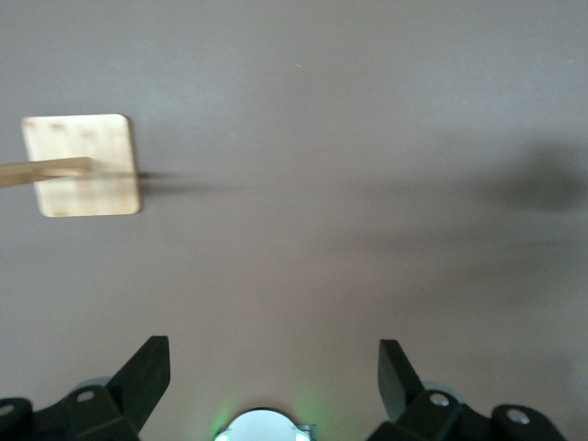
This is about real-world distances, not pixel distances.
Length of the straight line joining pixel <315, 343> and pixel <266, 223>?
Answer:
about 24.5 cm
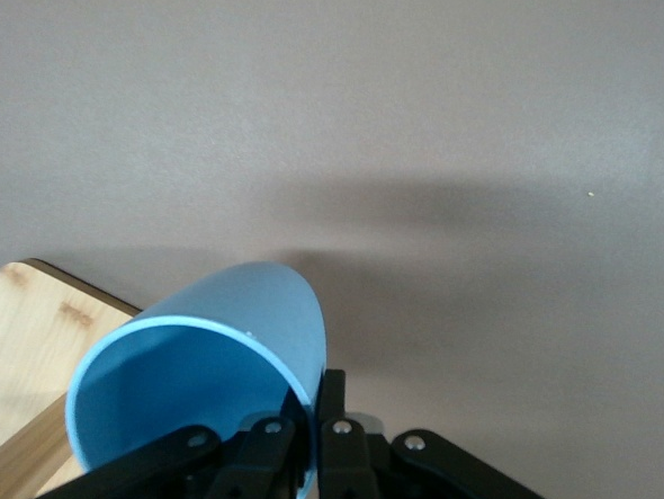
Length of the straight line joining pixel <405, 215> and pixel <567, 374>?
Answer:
about 15.8 cm
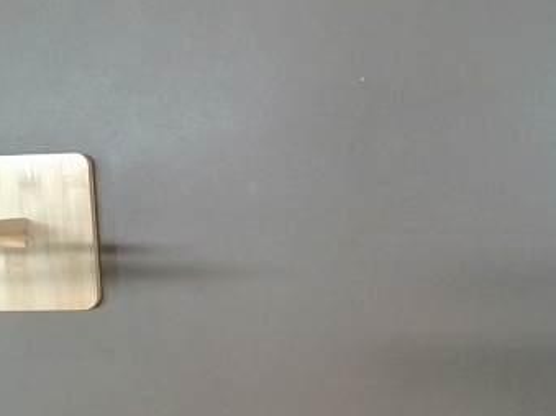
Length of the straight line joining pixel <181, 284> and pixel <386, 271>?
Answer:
about 21.0 cm
